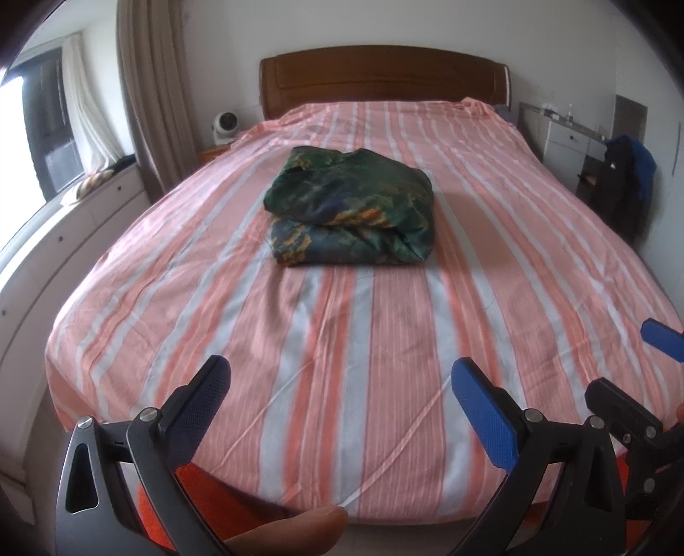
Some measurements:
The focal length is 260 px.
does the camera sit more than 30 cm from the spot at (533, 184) Yes
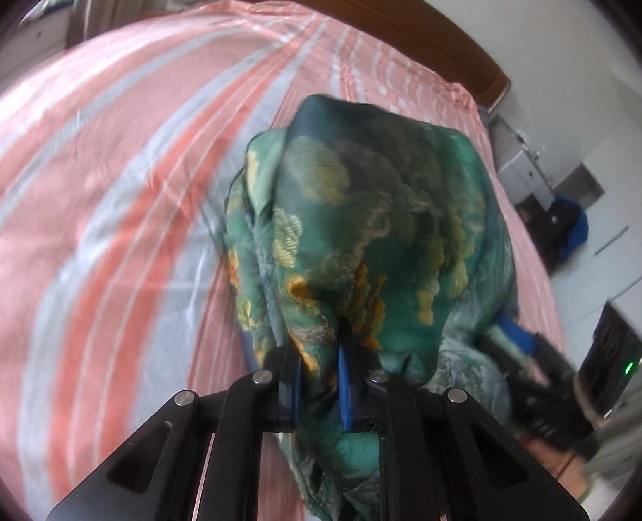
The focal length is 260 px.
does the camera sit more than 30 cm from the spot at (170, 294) No
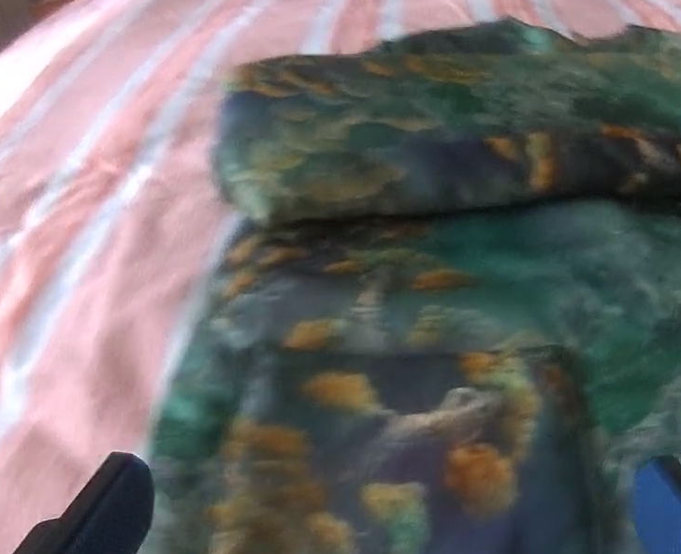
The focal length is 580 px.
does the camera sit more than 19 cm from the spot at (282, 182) Yes
